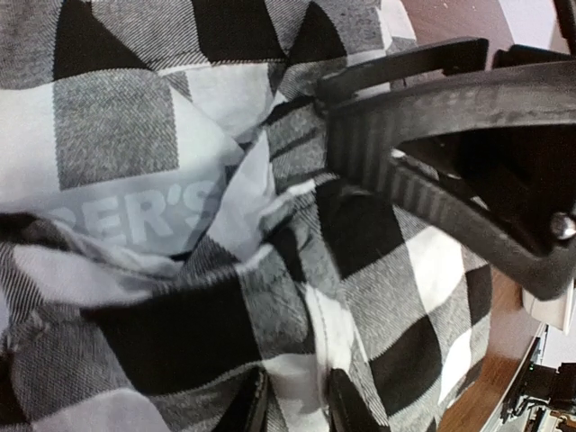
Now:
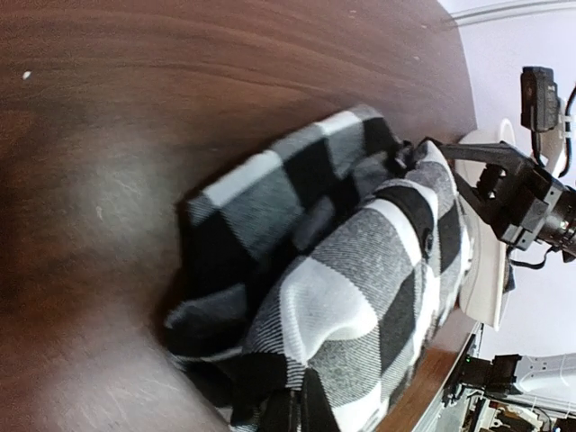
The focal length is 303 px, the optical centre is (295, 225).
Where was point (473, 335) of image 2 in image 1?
[538, 338]
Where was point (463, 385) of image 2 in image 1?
[524, 398]
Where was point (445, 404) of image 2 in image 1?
[503, 420]
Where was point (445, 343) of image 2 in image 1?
[506, 349]
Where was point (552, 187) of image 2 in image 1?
out of view
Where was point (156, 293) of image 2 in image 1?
hidden
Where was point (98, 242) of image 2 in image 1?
out of view
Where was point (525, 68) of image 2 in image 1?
out of view
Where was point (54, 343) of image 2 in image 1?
out of view
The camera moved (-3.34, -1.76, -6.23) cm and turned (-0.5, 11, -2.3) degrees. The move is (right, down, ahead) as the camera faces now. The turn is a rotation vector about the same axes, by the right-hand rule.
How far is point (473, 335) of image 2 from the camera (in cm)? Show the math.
Same point in image 1: (538, 338)
Lens distortion: too large to triangulate
Depth by eye ~ 60.1 cm
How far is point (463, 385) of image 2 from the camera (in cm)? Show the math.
Same point in image 1: (524, 398)
Lens distortion: too large to triangulate
Depth by eye ~ 52.2 cm
